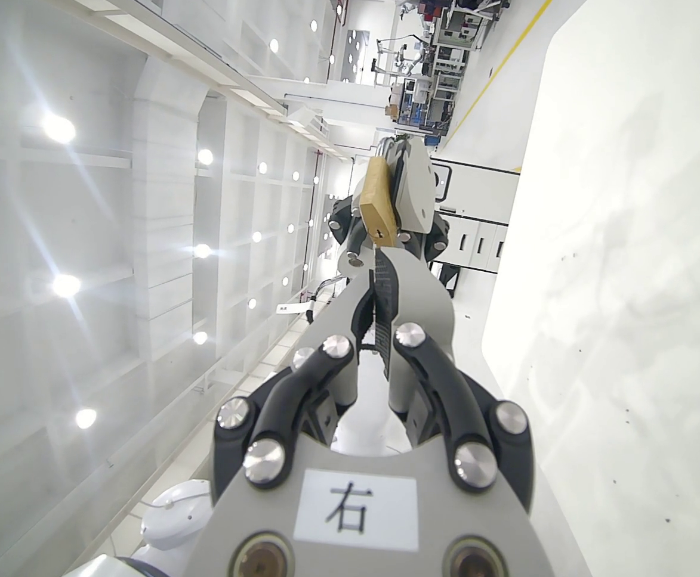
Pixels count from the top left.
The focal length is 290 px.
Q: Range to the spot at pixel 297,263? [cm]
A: About 636.1 centimetres.
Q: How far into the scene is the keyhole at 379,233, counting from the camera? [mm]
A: About 158 millimetres.
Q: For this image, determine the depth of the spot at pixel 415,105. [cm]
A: About 511.2 centimetres.
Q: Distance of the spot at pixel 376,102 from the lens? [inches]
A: About 179.4 inches.
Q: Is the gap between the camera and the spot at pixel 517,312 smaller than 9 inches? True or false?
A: False.
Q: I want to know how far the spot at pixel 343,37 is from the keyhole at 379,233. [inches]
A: About 287.0 inches.
